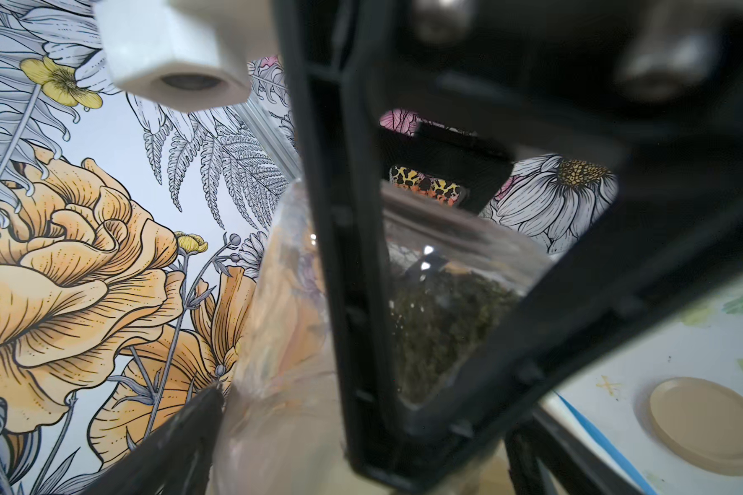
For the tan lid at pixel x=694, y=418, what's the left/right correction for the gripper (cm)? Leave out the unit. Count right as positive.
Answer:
34.8
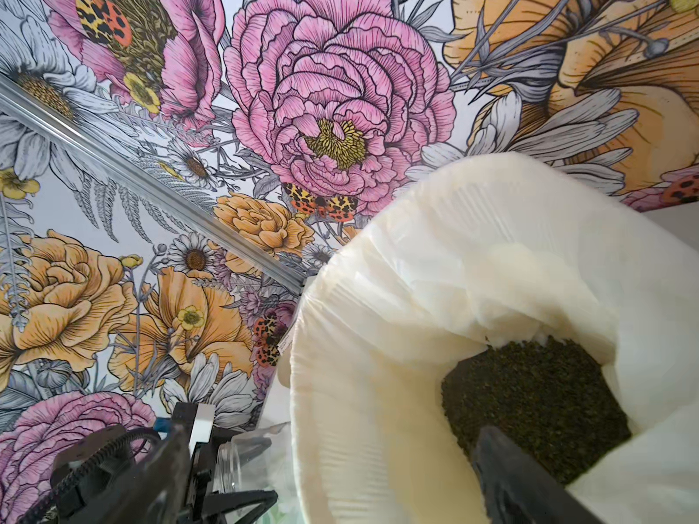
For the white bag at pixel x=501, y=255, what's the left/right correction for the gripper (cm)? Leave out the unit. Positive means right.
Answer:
16.5
